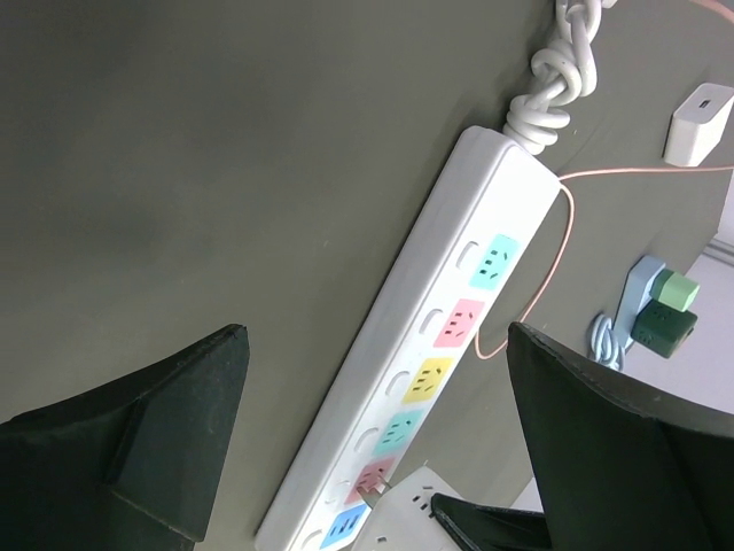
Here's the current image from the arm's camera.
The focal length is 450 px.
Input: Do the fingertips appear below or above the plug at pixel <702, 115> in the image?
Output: below
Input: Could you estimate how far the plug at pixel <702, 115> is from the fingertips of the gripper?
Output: 16.6 inches
